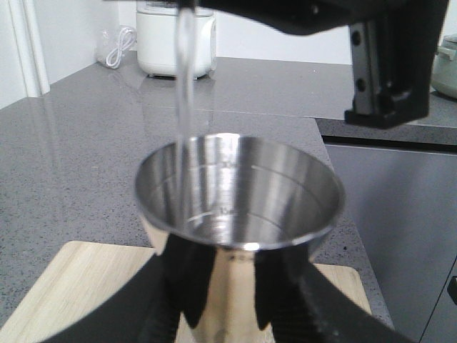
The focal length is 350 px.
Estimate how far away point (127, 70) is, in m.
0.959
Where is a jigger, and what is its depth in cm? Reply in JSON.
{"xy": [264, 200], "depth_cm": 12.2}
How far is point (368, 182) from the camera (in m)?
0.798
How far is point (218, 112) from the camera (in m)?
0.716
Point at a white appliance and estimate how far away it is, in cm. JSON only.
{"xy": [156, 16], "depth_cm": 81.8}
